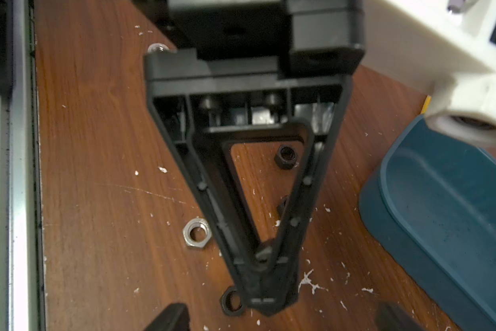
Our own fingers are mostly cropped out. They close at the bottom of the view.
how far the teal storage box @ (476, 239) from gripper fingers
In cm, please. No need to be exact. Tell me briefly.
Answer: 35 cm from the fingertips.
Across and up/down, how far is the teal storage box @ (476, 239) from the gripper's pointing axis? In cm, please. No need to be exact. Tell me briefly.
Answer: Go 25 cm to the right and 14 cm down.
